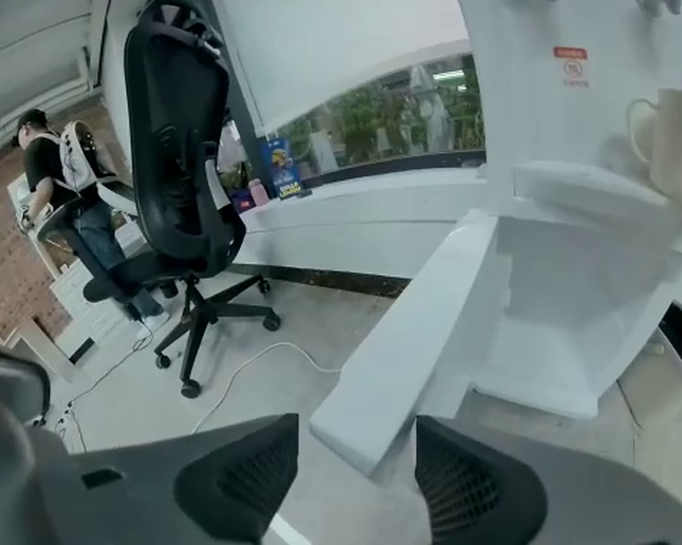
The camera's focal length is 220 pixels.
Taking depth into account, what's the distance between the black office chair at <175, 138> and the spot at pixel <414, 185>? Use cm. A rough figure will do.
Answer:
68 cm
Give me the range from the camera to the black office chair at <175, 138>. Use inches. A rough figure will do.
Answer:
20 in
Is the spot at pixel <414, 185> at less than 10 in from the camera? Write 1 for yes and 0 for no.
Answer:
0
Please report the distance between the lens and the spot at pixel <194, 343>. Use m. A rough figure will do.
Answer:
0.71 m
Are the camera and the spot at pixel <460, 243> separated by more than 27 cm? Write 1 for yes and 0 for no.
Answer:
0
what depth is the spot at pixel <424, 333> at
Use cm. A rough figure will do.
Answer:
10 cm
